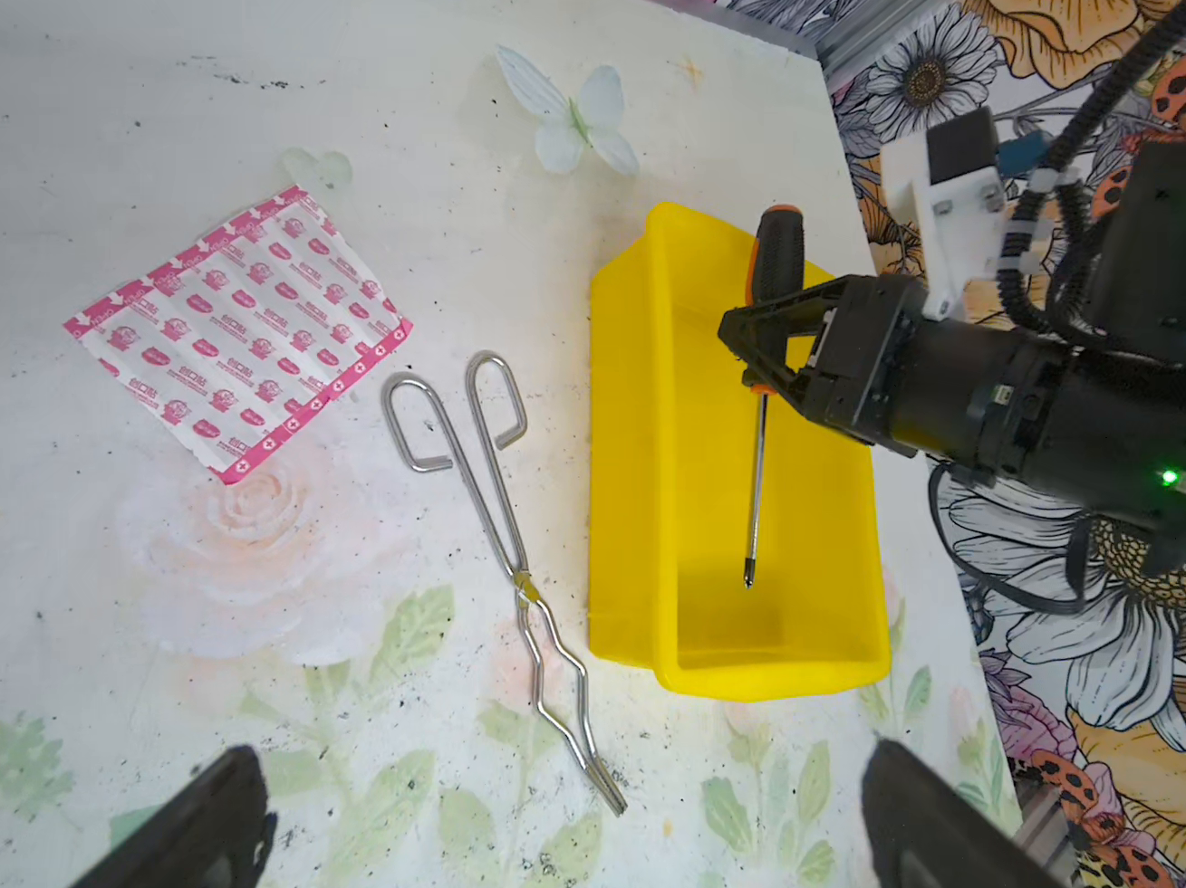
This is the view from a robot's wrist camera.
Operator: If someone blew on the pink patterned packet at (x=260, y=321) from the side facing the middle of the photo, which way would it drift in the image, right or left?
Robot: Left.
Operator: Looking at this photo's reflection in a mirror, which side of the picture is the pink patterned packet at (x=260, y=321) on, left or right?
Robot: Right.
